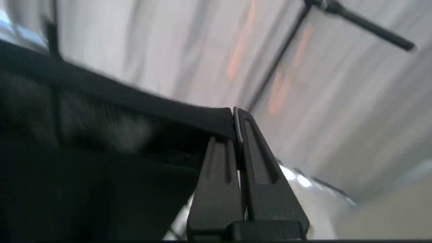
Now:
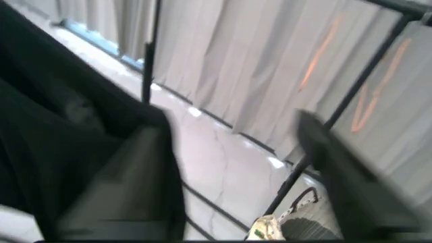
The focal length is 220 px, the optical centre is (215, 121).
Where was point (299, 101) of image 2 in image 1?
[229, 77]
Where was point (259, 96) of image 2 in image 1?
[190, 74]
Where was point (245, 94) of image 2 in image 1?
[176, 72]
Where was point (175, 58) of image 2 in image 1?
[92, 34]
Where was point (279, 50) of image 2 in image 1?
[206, 25]
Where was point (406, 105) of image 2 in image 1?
[316, 76]
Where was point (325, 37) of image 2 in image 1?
[247, 13]
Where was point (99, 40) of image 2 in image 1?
out of view
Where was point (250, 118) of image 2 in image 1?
[184, 97]
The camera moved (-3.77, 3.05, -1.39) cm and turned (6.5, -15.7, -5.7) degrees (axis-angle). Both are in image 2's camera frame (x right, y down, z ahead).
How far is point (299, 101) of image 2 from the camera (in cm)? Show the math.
Same point in image 1: (229, 77)
Lens distortion: small
Without the rotation = (229, 77) rotated by (-6.5, 15.7, 5.7) degrees = (295, 106)
Shift in y = 106 − 101 = 5 px, too small to triangulate
Estimated depth ≈ 150.1 cm
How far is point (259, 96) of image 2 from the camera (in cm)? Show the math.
Same point in image 1: (190, 74)
Lens distortion: small
Without the rotation = (190, 74) rotated by (-6.5, 15.7, 5.7) degrees = (254, 100)
Shift in x = 254 − 259 = -5 px, too small to triangulate
Estimated depth ≈ 163.1 cm
